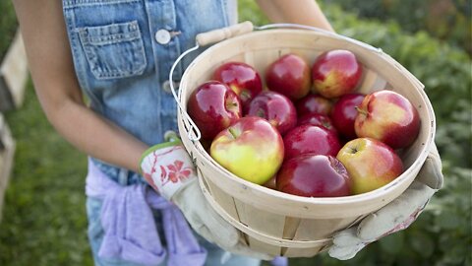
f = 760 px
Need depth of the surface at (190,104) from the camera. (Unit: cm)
Depth: 93.8 cm.

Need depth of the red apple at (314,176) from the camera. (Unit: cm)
Depth: 85.4 cm.

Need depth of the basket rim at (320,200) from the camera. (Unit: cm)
Depth: 78.5 cm.

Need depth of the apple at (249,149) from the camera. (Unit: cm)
Depth: 86.9 cm.

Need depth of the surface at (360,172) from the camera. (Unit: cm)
Depth: 88.4 cm.

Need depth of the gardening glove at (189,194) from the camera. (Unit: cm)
Depth: 92.1 cm.

